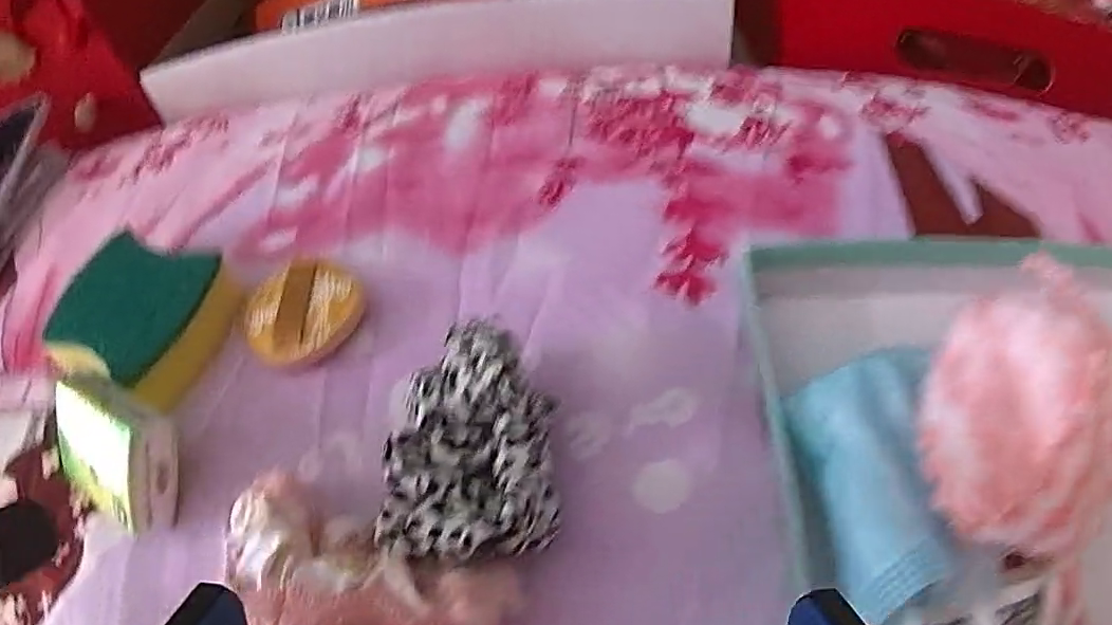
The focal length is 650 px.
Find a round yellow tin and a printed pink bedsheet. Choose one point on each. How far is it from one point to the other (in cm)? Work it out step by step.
Round yellow tin: pixel (304, 310), depth: about 25.2 cm
Printed pink bedsheet: pixel (500, 162), depth: about 30.5 cm
Gap across the image: about 11.2 cm
Depth gap = 30.5 - 25.2 = 5.3 cm
Total distance = sqrt(gap across the image^2 + depth gap^2) = sqrt(11.2^2 + 5.3^2) = 12.4 cm
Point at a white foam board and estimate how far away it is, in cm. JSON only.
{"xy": [447, 51], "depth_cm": 35.9}
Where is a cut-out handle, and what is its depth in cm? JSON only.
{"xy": [975, 60], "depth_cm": 34.1}
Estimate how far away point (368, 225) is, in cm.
29.5
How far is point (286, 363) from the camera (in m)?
0.249
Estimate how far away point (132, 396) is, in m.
0.236
